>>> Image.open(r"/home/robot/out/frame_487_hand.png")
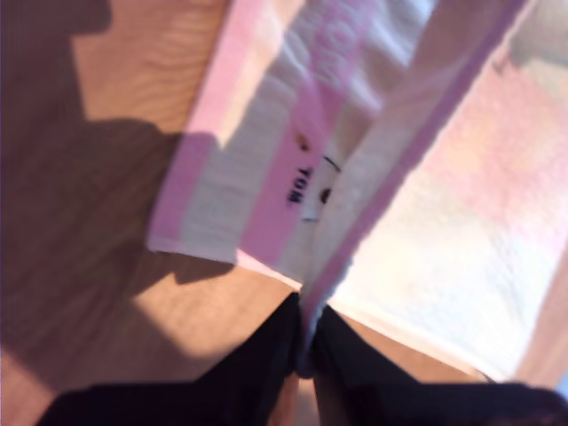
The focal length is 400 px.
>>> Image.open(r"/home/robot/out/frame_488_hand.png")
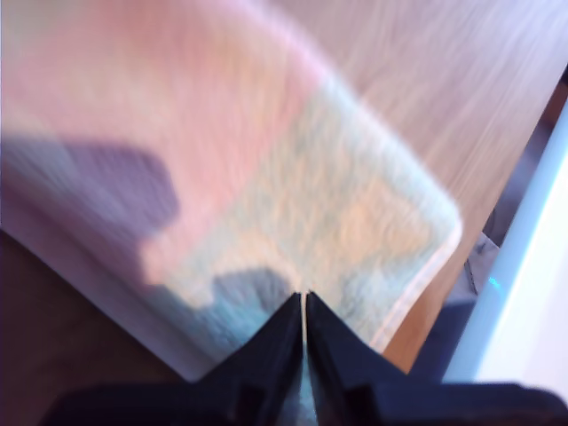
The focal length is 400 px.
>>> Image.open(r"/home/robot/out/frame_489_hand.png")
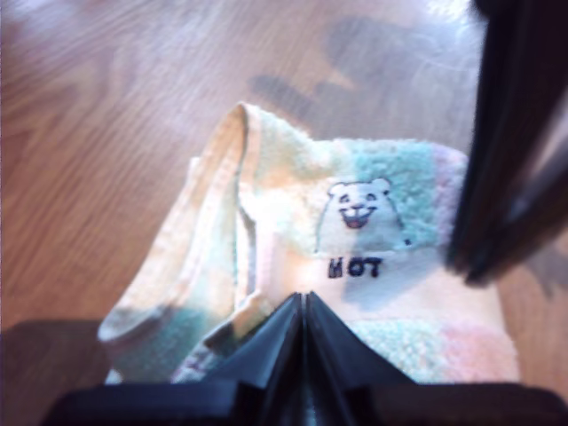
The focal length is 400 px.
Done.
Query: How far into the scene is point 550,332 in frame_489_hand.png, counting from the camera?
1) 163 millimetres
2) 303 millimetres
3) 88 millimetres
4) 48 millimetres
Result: 1
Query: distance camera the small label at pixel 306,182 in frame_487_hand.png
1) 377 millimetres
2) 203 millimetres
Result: 2
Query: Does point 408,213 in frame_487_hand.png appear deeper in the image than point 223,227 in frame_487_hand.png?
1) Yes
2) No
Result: 1
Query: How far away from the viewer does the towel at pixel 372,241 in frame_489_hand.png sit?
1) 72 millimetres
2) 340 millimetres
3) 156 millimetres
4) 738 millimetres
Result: 3
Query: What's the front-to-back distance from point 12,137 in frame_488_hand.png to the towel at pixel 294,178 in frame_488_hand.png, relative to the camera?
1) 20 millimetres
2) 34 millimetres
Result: 2
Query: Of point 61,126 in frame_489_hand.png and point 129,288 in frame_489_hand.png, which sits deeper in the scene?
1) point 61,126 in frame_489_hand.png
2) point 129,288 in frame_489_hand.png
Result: 1
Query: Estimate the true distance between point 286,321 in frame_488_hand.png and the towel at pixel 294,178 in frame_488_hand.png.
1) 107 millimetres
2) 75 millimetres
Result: 2
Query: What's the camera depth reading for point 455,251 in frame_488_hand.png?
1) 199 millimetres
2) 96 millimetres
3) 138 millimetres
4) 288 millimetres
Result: 1
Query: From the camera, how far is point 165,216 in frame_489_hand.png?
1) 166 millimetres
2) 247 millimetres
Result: 1
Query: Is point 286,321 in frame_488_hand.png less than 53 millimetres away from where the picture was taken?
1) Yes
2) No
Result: 2
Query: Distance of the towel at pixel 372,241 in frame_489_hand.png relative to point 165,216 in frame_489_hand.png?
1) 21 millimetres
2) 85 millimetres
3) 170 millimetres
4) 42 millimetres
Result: 2
